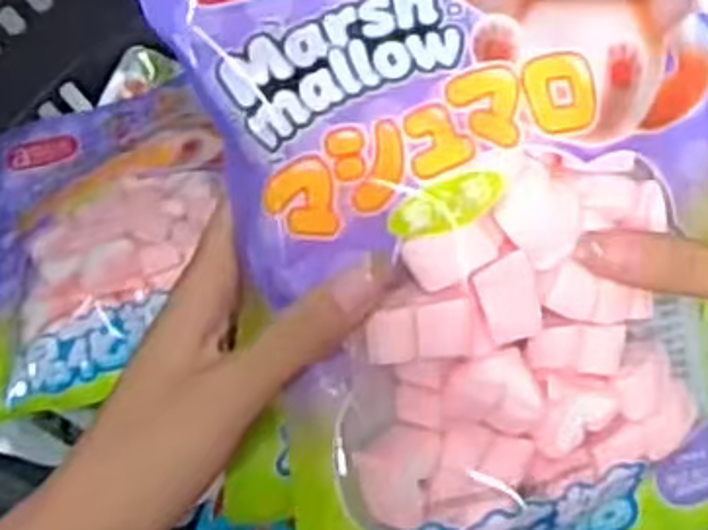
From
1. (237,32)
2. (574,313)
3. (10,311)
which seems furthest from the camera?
(10,311)

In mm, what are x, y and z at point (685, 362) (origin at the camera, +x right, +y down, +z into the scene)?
(115, 34, 397)

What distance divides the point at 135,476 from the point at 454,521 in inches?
3.93

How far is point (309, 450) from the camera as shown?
35.6 centimetres

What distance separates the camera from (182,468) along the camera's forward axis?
0.350 meters

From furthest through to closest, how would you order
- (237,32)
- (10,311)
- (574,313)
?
(10,311) → (574,313) → (237,32)

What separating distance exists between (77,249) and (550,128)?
0.362m

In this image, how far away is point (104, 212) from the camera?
663 mm

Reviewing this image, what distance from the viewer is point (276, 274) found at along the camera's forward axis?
34.9 cm

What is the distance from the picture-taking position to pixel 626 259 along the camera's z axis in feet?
1.153

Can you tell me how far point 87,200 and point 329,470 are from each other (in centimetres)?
37.4

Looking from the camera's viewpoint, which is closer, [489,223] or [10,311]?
[489,223]

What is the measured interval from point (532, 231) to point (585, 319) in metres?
0.036

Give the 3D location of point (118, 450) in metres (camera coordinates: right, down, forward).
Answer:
(-0.070, 0.056, 0.351)

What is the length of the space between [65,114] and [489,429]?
482 mm

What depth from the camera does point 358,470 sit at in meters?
0.372

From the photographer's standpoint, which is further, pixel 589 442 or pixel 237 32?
pixel 589 442

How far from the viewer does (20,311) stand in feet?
2.110

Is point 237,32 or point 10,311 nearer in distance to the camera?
point 237,32

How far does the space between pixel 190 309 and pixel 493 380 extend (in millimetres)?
97

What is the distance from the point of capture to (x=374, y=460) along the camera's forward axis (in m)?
0.372

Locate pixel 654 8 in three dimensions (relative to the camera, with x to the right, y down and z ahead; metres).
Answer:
(0.093, -0.079, 0.349)

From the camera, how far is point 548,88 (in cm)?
34.0
